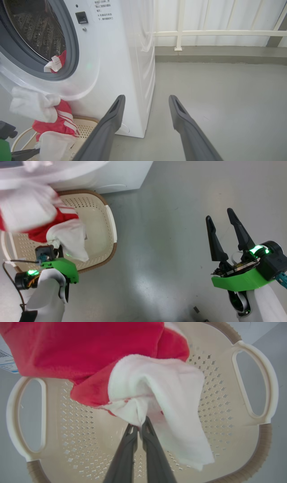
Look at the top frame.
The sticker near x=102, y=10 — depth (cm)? 19 cm
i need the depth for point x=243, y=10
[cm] 80 cm
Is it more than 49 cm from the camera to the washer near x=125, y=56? no
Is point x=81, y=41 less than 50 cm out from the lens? yes
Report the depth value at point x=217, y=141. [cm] 41 cm
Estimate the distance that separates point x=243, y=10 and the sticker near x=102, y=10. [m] 1.13 m
